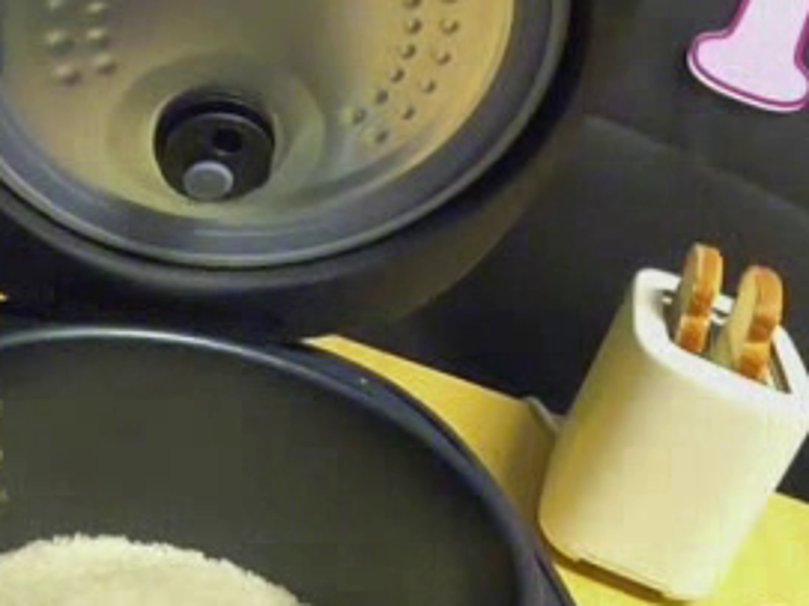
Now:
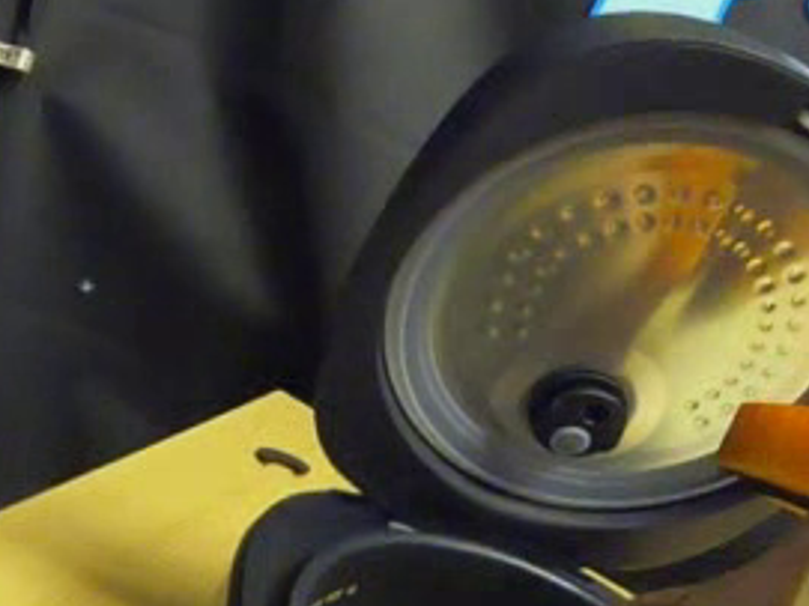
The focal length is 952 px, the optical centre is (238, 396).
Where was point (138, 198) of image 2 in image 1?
out of view
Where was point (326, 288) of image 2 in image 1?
hidden
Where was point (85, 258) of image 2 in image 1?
out of view
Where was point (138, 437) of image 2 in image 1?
out of view
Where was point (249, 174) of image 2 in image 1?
out of view
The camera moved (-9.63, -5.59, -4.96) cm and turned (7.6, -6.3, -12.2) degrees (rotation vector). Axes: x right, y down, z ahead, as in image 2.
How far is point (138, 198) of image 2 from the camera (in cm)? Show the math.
Same point in image 1: out of view, so can't triangulate
Depth by eye ≈ 93.3 cm
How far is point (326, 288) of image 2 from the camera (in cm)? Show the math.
Same point in image 1: hidden, so can't triangulate
Depth by eye ≈ 89.6 cm
